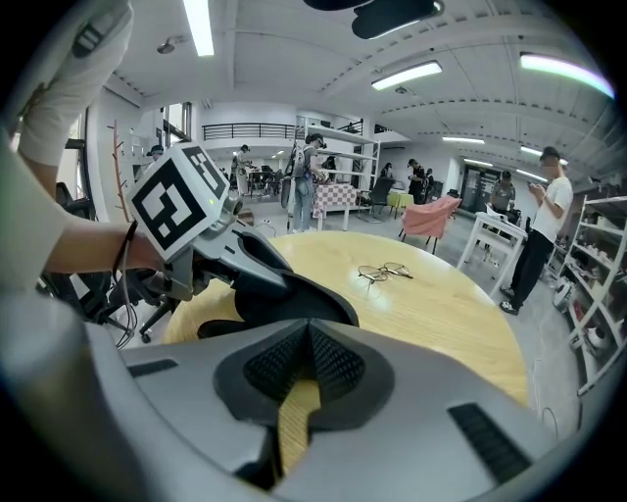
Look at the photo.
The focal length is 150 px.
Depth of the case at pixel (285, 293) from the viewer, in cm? Roughly 14.8 cm.
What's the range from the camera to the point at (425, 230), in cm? About 170.8 cm from the camera.
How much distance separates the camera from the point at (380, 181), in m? Somewhere near 2.657 m.
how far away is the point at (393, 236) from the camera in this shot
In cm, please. The point at (393, 236) sits about 244.0 cm away.
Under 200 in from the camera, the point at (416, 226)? Yes.
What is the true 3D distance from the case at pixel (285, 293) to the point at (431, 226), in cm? I'd say 223.2 cm.
